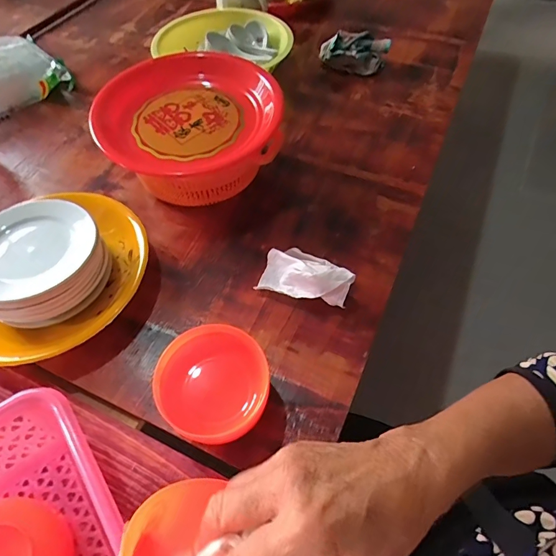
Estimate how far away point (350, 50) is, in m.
0.713
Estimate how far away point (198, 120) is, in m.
0.503
